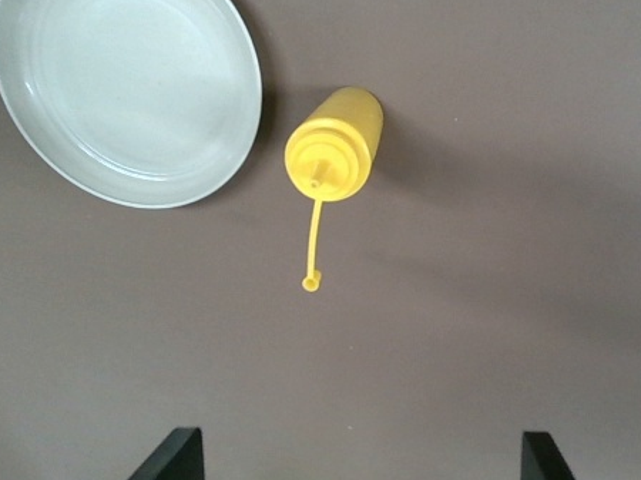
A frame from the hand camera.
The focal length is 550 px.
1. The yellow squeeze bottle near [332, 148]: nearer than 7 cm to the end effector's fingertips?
Nope.
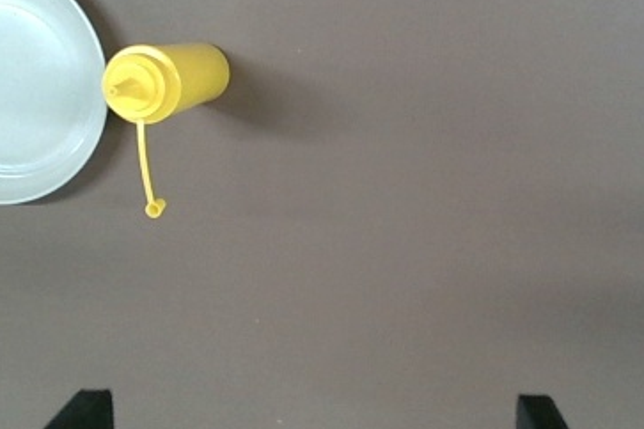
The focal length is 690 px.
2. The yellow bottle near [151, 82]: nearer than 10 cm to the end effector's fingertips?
Nope.
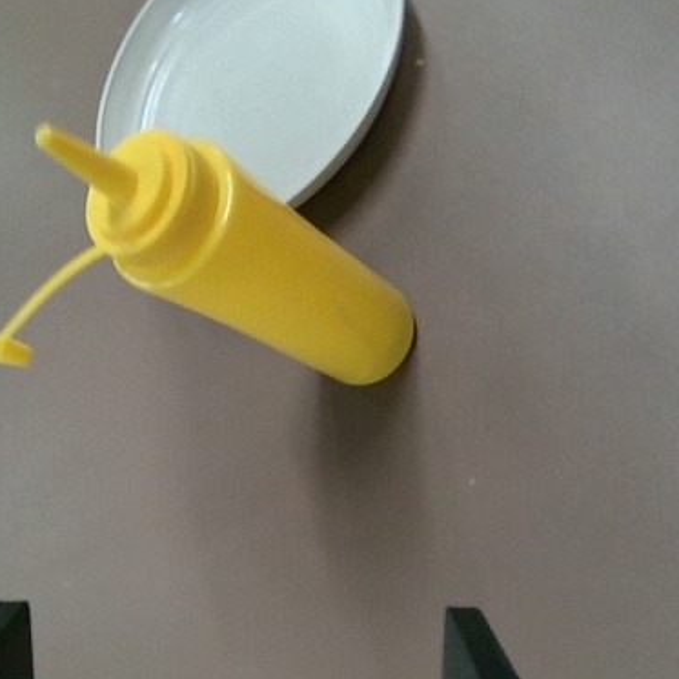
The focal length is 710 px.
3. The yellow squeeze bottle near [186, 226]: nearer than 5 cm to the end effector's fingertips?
Nope.
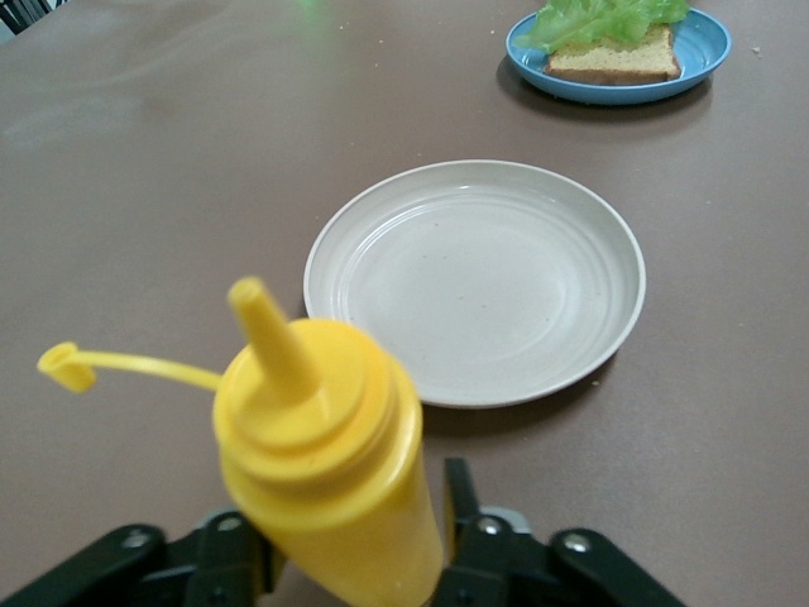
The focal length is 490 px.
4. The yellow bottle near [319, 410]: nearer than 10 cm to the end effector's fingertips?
Yep.
